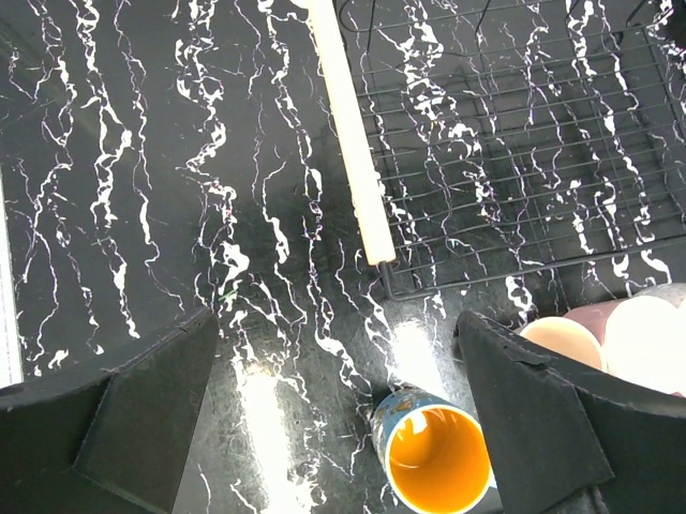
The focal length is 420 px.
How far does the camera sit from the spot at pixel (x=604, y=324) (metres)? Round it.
0.36 m.
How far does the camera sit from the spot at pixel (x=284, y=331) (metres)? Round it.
0.45 m.
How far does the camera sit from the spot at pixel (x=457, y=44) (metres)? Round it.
0.53 m.
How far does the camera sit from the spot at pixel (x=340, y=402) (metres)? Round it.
0.44 m.
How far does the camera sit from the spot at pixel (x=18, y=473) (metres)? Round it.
0.06 m.
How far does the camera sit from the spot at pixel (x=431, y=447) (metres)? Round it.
0.41 m.
